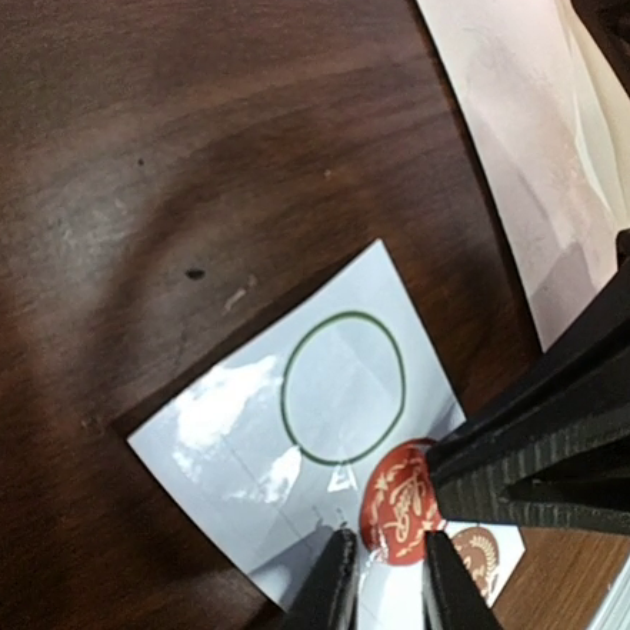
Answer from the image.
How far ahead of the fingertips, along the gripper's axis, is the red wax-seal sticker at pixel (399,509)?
Around 13 millimeters forward.
